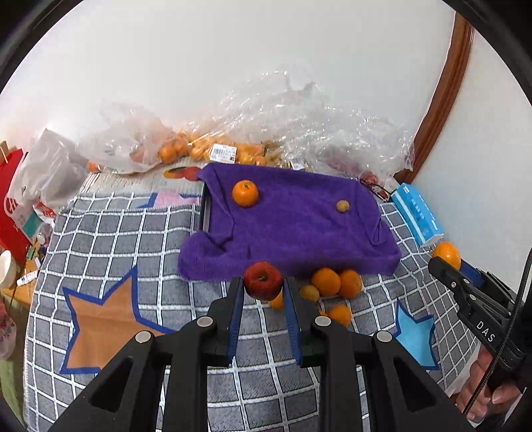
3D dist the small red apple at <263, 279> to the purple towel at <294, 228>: 9 inches
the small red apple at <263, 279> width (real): 1 inch
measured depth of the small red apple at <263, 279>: 5 inches
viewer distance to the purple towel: 13 inches
